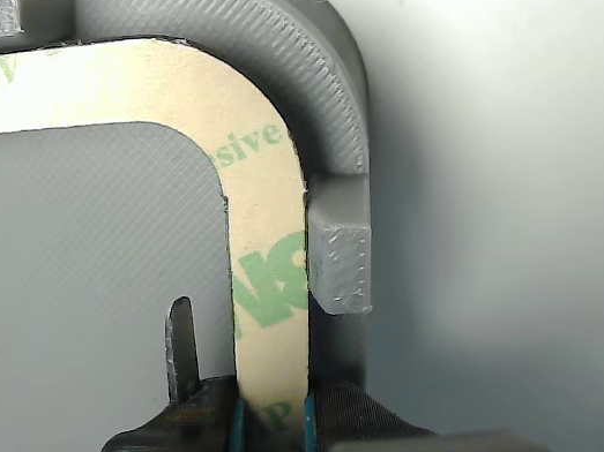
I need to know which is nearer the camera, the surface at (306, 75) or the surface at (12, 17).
The surface at (12, 17).
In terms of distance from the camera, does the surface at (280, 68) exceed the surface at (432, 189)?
No.
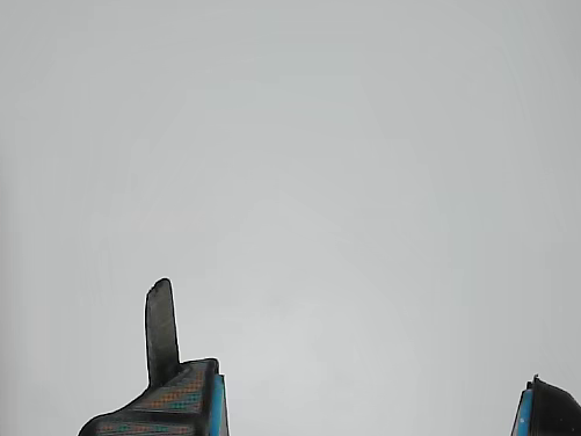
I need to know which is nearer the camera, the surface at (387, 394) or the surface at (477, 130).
The surface at (387, 394).
